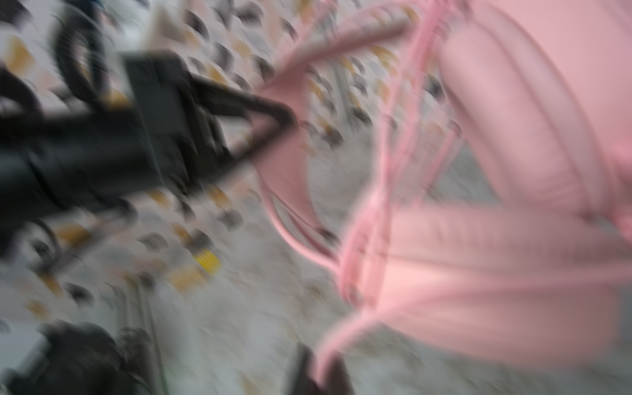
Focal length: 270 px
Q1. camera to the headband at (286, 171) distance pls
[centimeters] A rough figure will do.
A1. 21

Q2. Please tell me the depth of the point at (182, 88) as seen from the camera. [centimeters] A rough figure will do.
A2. 15

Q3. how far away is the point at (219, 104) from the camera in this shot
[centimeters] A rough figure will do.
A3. 19

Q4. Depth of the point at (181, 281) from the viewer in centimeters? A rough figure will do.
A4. 52

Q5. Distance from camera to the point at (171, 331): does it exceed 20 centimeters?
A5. Yep.

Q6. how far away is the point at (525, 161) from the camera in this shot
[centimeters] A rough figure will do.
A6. 9

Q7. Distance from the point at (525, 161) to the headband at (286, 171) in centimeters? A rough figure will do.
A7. 16

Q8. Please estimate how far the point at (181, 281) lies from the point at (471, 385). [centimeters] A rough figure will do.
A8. 50

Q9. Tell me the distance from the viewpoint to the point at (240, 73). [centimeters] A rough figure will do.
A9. 67

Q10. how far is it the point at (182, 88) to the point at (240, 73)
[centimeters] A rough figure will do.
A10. 57

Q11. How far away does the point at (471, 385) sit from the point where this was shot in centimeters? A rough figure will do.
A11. 26

